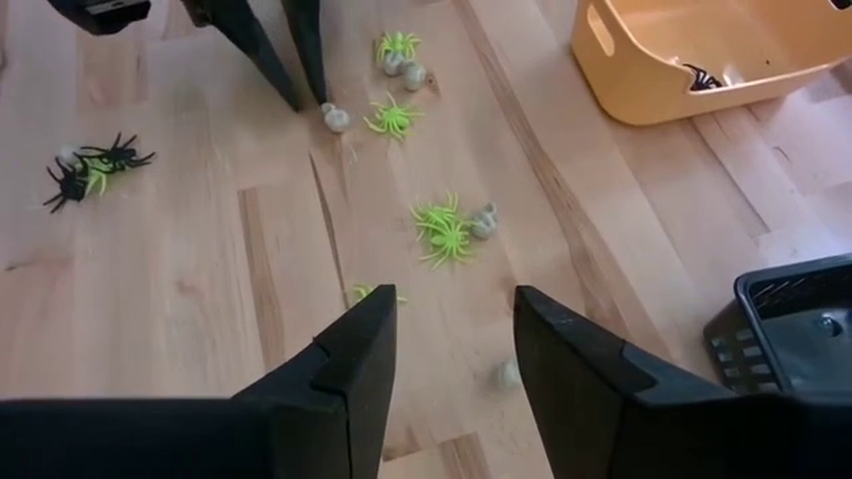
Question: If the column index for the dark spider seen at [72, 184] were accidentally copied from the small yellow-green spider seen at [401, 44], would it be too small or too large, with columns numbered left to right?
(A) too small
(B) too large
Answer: (B) too large

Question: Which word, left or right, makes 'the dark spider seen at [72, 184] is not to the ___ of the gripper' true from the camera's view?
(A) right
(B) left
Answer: (A) right

